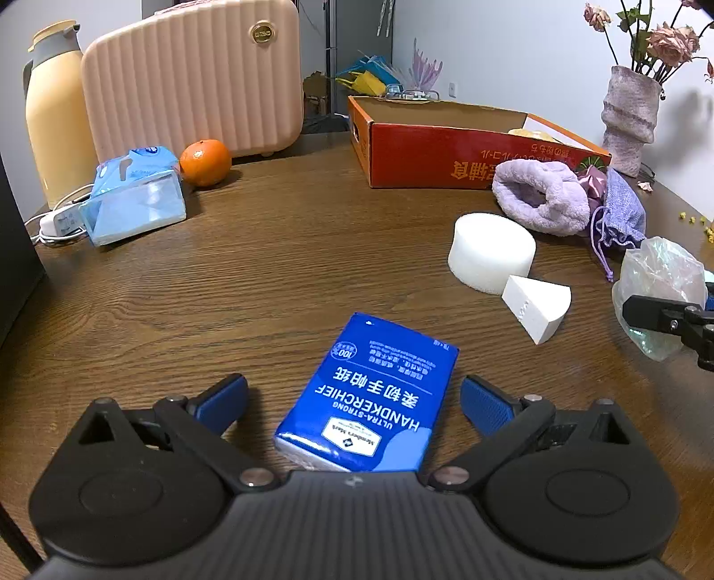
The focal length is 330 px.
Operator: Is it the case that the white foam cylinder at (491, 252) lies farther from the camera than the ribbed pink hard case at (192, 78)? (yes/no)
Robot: no
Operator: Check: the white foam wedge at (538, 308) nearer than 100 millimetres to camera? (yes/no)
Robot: no
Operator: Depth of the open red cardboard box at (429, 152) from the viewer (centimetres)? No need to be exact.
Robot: roughly 30 centimetres
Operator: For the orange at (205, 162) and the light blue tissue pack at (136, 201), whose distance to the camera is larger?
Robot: the orange
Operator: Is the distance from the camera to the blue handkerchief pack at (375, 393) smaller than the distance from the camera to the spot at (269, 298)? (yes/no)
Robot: yes
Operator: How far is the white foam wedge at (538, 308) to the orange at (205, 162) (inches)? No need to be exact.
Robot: roughly 14 inches
